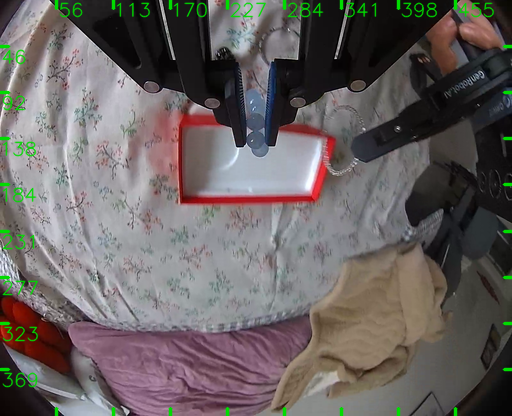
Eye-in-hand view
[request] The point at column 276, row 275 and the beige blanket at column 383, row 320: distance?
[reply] Somewhere around 56.2cm.
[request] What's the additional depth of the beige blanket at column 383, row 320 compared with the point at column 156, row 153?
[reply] Around 28.5cm, I think.
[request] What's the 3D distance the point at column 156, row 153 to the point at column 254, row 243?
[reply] About 22.4cm apart.
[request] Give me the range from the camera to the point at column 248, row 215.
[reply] Approximately 30.9cm.
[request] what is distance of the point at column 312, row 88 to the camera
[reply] It's 6.9cm away.
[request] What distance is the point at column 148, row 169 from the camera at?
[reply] About 22.9cm.
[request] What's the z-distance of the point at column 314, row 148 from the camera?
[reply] The point at column 314, row 148 sits about 24.2cm away.
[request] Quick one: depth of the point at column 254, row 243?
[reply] Roughly 34.5cm from the viewpoint.
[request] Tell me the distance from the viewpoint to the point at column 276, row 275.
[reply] I'd say 37.1cm.
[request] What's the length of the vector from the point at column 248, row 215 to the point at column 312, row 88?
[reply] It comes to 25.5cm.
